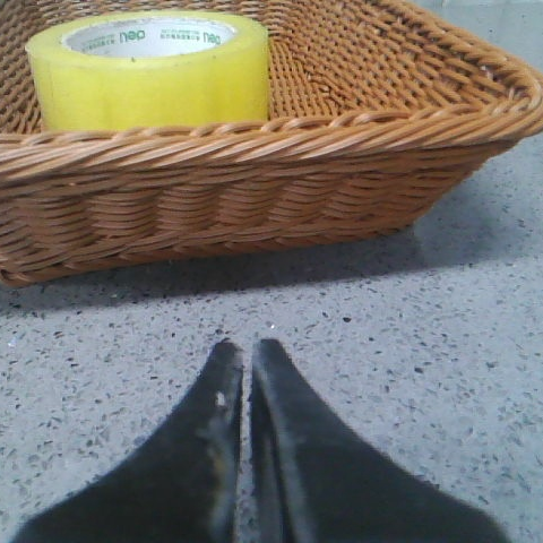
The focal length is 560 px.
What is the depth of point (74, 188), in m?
0.161
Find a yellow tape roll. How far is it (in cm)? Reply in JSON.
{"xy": [134, 68], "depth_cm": 21.2}
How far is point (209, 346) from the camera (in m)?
0.182
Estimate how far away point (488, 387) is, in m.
0.168
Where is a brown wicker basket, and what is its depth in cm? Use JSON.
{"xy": [103, 200], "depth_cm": 17.1}
